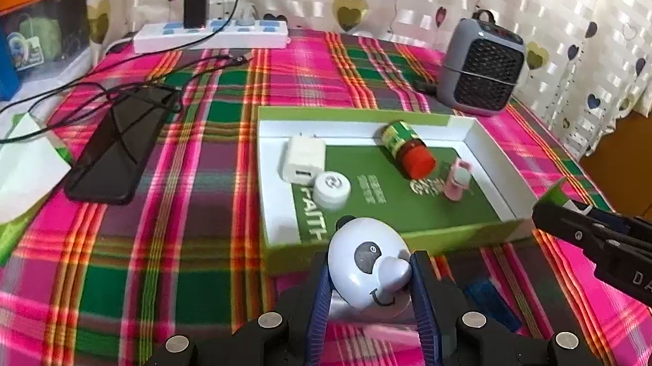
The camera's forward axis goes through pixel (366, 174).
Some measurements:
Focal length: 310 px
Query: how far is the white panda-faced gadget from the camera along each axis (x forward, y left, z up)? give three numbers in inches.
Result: (4.3, 0.0, -1.2)
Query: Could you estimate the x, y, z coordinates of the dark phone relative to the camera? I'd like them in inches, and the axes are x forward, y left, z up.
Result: (8.3, 8.9, 1.0)
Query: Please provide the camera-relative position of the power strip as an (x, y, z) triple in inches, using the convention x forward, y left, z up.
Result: (16.3, 7.0, 8.4)
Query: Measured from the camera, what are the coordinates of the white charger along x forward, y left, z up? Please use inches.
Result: (9.6, 2.1, 0.7)
